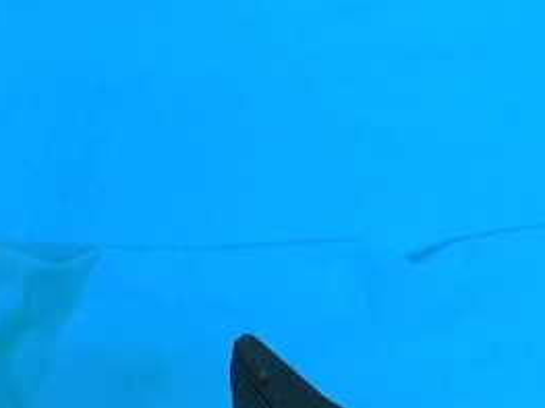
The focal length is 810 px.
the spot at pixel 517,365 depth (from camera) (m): 0.310
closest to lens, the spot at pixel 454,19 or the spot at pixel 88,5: spot at pixel 88,5
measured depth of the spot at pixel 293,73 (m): 0.299
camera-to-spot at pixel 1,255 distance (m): 0.229
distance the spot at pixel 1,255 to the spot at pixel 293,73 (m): 0.126
